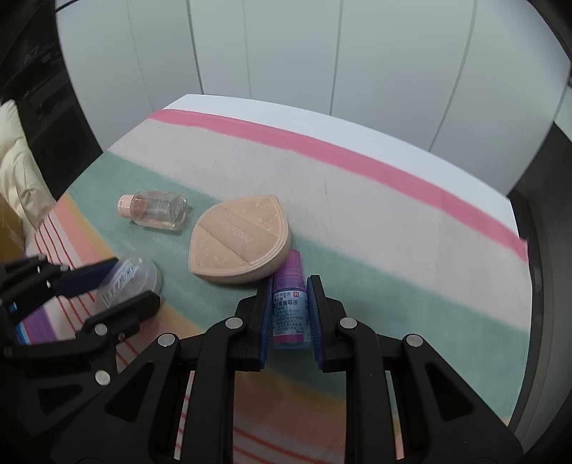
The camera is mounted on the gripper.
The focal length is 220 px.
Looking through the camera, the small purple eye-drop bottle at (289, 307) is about 10.1 cm away.
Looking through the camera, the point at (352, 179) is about 17.7 cm away.
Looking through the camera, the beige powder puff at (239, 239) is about 11.4 cm away.
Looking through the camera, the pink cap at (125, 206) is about 13.5 cm away.
